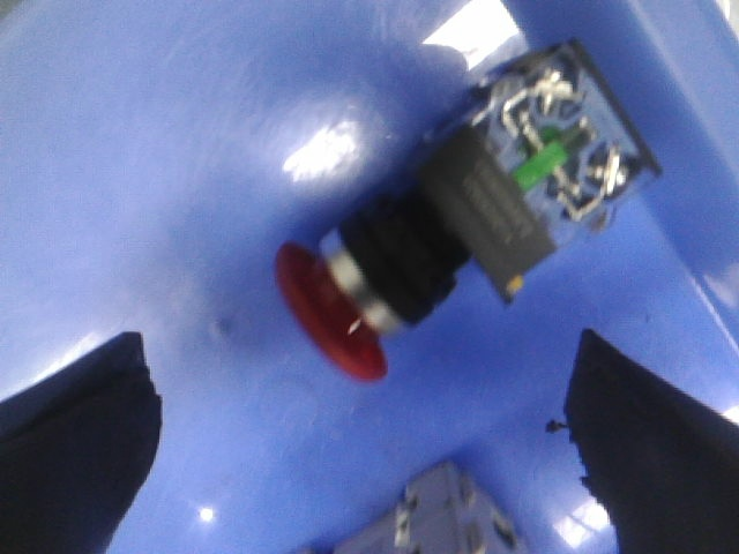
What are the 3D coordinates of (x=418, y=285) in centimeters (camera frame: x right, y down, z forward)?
(1.0, 0.7, 11.8)

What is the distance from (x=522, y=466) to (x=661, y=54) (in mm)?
113

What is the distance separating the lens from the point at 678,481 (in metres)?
0.07

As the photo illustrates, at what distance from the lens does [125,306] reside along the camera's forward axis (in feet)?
0.52

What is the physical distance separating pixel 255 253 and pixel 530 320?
0.08 metres

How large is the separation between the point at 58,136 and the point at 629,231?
0.487ft

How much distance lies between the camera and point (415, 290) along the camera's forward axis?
11.8 cm

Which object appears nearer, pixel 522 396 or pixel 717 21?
pixel 717 21

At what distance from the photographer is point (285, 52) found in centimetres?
13.9

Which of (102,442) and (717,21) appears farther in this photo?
(717,21)

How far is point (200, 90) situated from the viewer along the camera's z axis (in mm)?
142

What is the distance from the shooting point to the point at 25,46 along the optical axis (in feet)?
0.47

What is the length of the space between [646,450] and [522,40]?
0.10 metres

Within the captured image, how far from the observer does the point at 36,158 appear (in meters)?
0.15

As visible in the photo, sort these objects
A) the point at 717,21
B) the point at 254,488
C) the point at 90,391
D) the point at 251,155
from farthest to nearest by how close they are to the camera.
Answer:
the point at 254,488
the point at 251,155
the point at 717,21
the point at 90,391

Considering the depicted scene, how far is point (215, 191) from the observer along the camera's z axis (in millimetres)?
149

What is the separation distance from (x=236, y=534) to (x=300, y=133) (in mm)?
123

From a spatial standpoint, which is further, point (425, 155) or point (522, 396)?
point (522, 396)

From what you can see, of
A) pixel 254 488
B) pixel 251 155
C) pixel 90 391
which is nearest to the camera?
pixel 90 391

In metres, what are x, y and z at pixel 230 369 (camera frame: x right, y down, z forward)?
(-0.040, 0.034, 0.161)

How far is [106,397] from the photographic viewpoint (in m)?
0.08

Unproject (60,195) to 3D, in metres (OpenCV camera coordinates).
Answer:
(-0.082, -0.015, 0.152)

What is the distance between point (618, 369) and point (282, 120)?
9.7 centimetres
